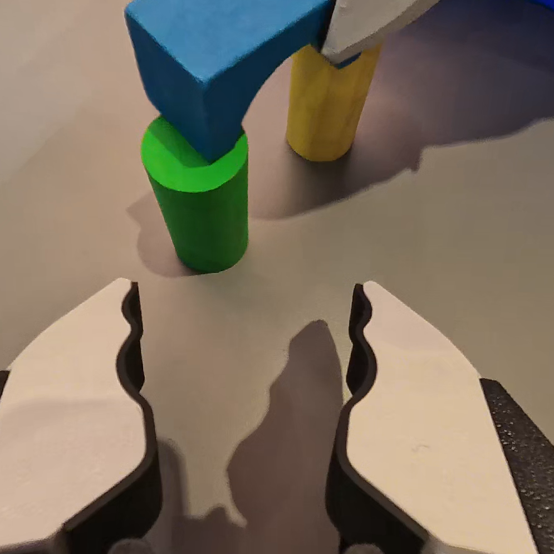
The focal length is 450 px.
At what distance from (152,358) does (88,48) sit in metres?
0.157

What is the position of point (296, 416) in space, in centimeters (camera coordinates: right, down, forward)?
(0.6, 5.4, 16.4)

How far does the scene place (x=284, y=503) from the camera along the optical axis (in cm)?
15.2

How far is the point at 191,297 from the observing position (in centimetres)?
17.8

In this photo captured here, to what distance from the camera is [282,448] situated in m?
0.159

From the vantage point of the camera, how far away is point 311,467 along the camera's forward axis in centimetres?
15.7

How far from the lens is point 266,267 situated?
18.5 cm

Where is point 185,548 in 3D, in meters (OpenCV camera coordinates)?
(-0.032, 0.094, 0.144)

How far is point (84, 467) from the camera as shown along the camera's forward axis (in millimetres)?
66

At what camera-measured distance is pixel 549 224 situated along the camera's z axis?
7.89 inches

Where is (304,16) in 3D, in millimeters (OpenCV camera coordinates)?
(5, -60, 111)

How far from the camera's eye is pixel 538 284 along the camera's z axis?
0.622 ft

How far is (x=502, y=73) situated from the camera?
0.752ft
